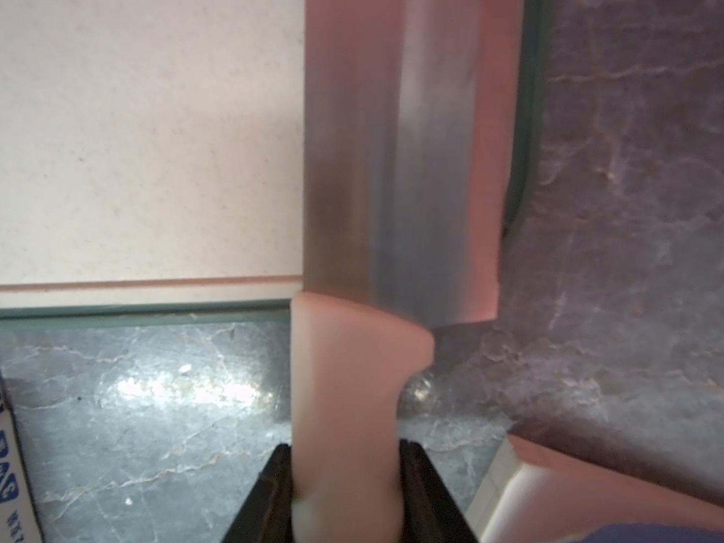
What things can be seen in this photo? A cleaver-style knife with a pale handle, a whitish board with a green edge, a marbled grey surface, dark gripper fingers, and partly visible objects in the bottom corners.
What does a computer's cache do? Keeps frequently used data quickly accessible
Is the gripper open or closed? Its dark fingers are on either side of the pale handle, so it looks closed around it rather than fully shut.
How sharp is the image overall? Somewhat soft and blurry
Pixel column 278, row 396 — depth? approximately 4.3 in
